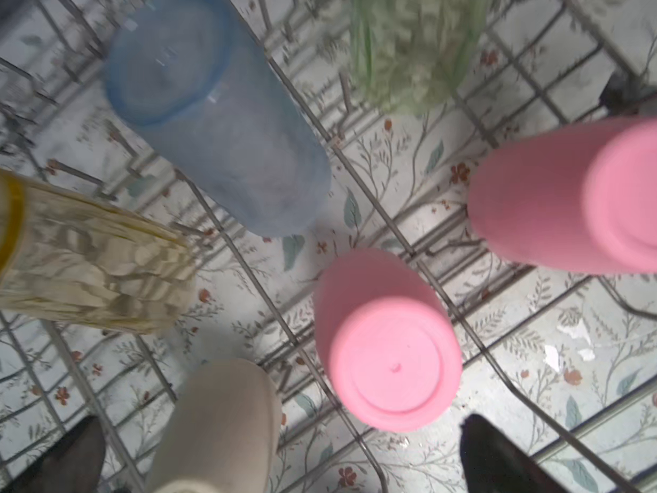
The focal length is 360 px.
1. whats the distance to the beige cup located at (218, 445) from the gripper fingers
11.4 cm
